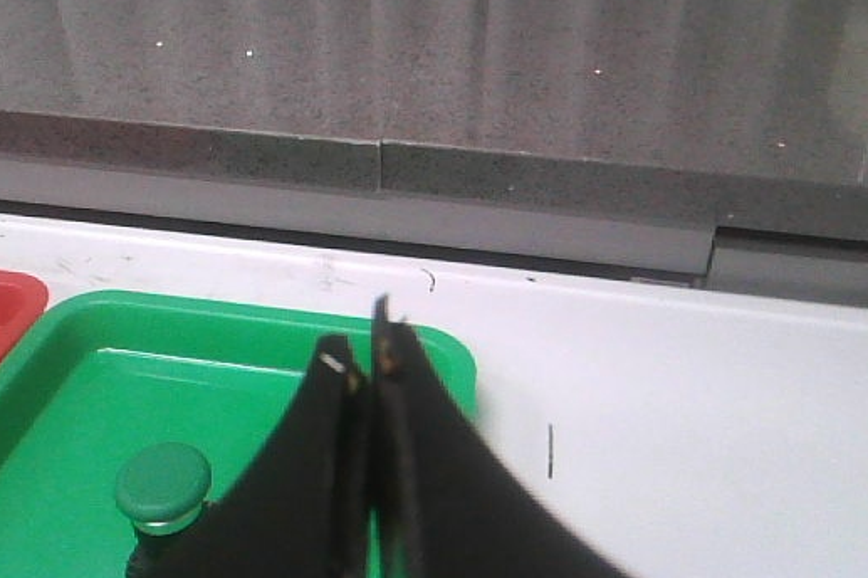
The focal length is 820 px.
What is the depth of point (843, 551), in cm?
38.7
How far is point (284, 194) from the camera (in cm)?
61.1
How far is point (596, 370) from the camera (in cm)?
49.7
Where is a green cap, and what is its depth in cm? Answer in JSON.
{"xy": [162, 486], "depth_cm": 32.8}
